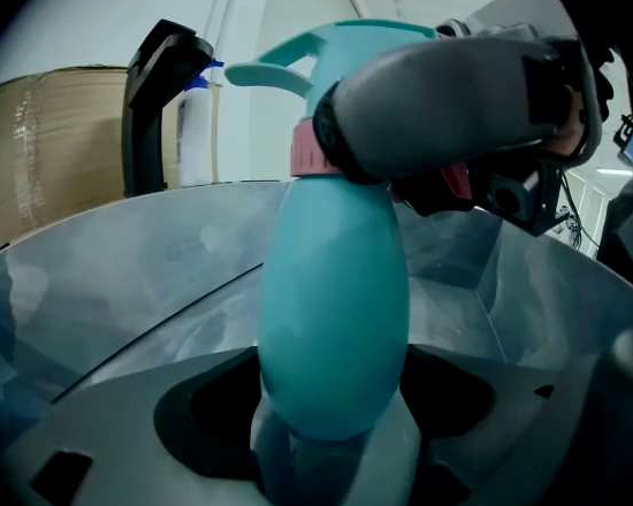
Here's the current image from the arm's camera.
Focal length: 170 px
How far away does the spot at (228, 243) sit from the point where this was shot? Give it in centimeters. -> about 22.1 cm
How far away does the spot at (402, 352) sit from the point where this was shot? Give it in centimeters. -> about 6.1 cm
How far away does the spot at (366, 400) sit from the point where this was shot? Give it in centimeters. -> about 5.6 cm
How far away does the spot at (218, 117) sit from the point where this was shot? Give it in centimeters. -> about 26.3 cm
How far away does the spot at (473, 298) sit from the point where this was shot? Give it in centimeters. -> about 19.8 cm
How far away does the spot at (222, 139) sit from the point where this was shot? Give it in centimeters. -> about 29.4 cm
